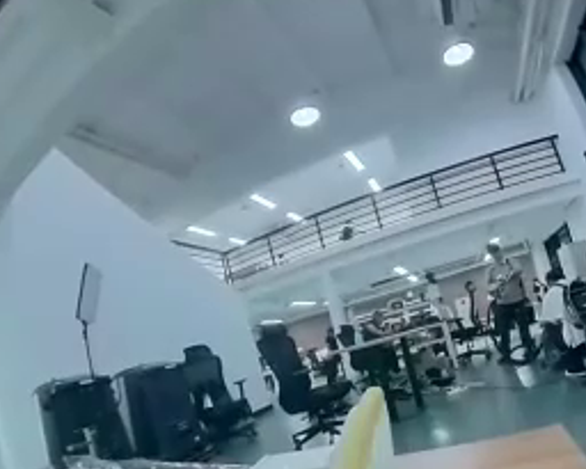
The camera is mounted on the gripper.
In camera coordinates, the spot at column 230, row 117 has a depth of six hundred seventy-five centimetres.
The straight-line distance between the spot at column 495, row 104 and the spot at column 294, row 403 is six hundred fifty-eight centimetres.
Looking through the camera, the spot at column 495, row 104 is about six hundred seven centimetres away.
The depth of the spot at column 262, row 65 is five hundred seventy-eight centimetres.
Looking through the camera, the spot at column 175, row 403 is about two hundred eighty-one centimetres away.
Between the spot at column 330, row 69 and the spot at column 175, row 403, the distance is five hundred fifty-three centimetres.
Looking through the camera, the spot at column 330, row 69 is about five hundred ninety-two centimetres away.
